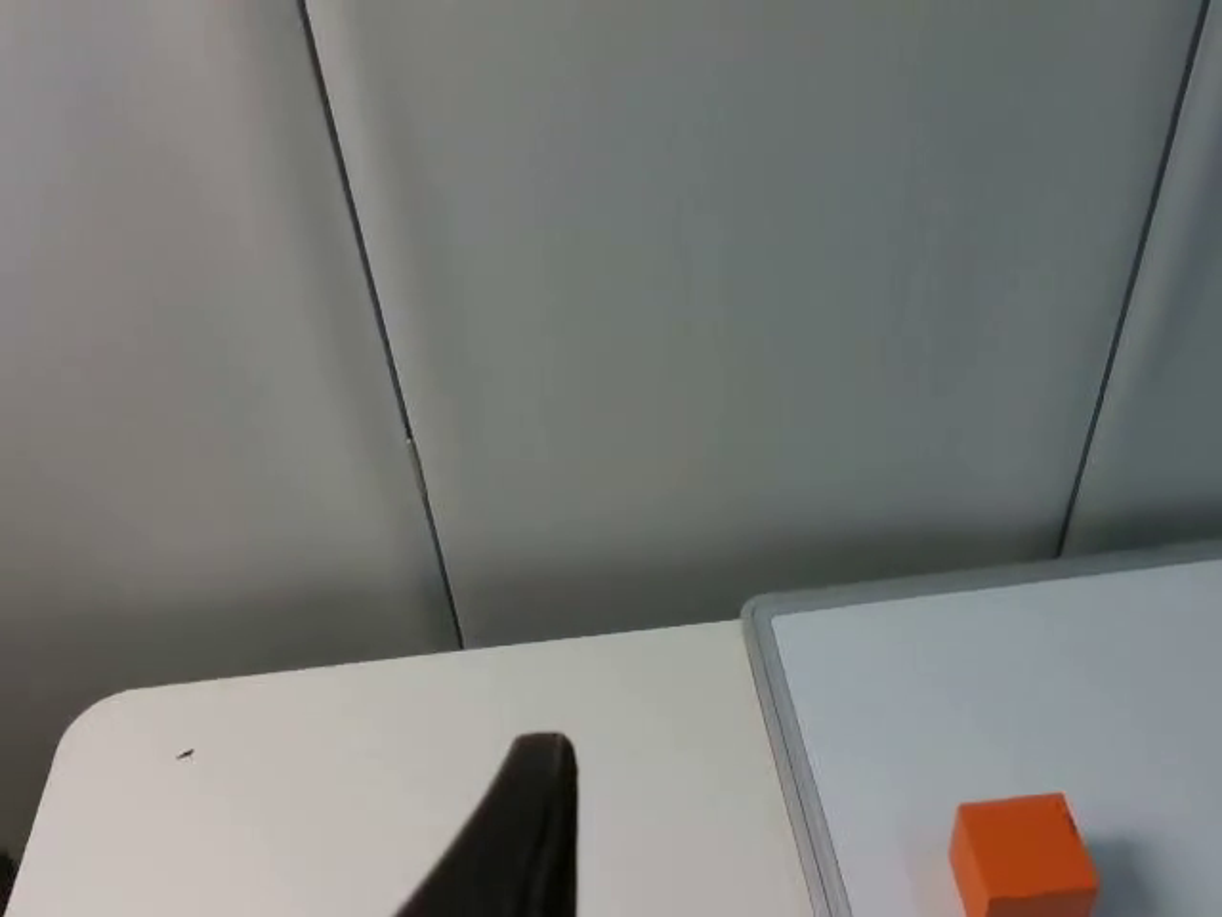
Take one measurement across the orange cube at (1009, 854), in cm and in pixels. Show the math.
Actual size ≈ 6.4 cm
Edges: (949, 854), (1089, 854)
Size in pixels = 1089 - 949 = 140 px
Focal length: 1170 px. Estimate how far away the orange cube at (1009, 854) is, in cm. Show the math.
Depth = focal length × actual size / size in pixels = 1170 × 6.4 / 140 = 53.5 cm
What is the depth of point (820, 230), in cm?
58.8
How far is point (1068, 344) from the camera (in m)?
0.646
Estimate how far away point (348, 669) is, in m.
0.710
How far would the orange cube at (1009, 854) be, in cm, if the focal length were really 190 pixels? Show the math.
Depth = focal length × actual size / size in pixels = 190 × 6.4 / 140 = 8.7 cm
